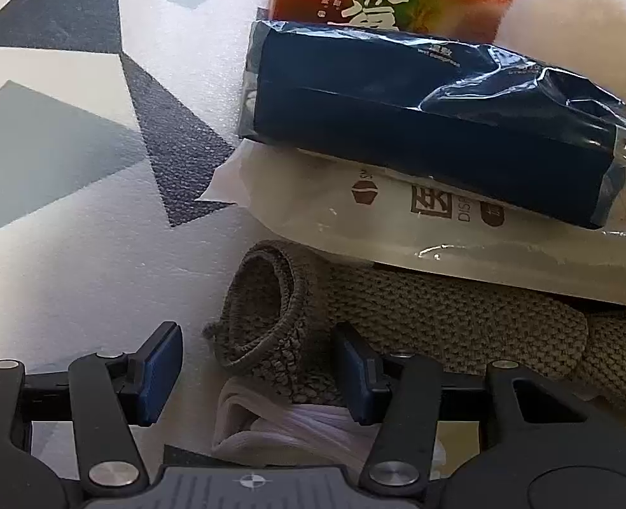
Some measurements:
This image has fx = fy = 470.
Check which of the surface at (76, 146) and the surface at (229, 95) is farther from the camera. the surface at (229, 95)
What's the z-distance of the surface at (521, 231) from the camera? In m, please. approx. 0.159 metres
Camera-to-surface at (134, 459) range? In m, please. approx. 0.063 metres
Is the surface at (90, 71) more in the foreground than the surface at (233, 354)? no
